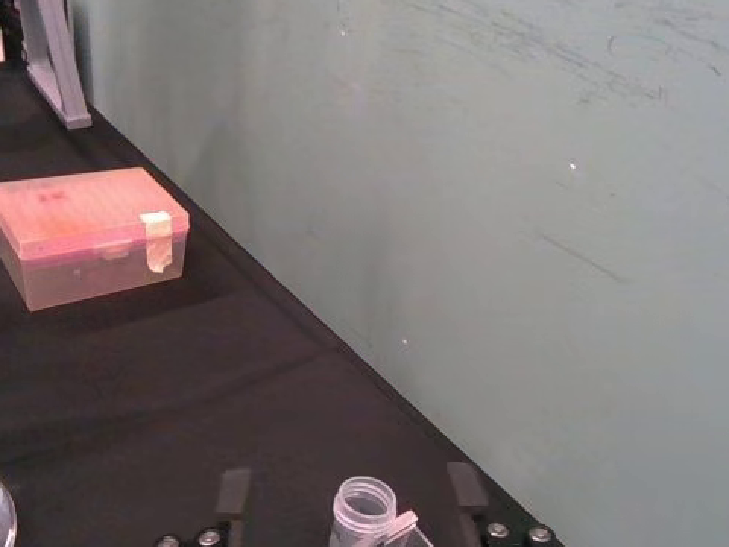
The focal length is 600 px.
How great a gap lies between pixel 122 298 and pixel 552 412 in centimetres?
55.1

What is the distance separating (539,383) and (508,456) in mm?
133

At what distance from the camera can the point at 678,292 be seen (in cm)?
60.6

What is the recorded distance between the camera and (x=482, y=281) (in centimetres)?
78.2

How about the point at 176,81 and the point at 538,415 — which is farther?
the point at 176,81

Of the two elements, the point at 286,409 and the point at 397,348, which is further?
the point at 397,348

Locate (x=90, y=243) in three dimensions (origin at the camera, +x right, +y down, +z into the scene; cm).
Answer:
(-18.0, -1.9, 38.1)

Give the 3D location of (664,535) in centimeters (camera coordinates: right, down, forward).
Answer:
(33.4, 29.3, 68.3)

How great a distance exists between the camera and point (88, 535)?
10.68 inches

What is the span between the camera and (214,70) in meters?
1.11

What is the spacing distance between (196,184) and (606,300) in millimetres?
901

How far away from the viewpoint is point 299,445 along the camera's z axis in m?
0.34

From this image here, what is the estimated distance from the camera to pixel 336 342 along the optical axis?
429 millimetres

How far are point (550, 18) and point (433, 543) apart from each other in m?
0.54

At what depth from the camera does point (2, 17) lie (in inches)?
59.00

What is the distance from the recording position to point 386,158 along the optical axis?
0.85m

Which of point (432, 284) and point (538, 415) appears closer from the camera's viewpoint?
point (538, 415)

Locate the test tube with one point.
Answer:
(363,531)
